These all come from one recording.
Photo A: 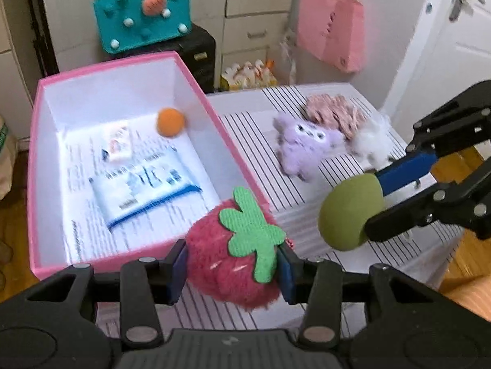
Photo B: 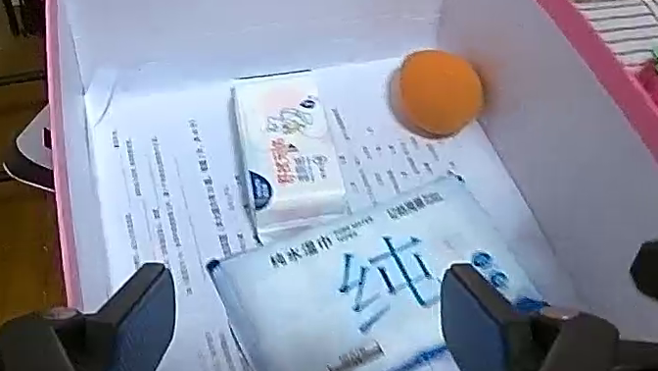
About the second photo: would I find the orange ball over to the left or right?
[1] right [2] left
1
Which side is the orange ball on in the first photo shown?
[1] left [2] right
1
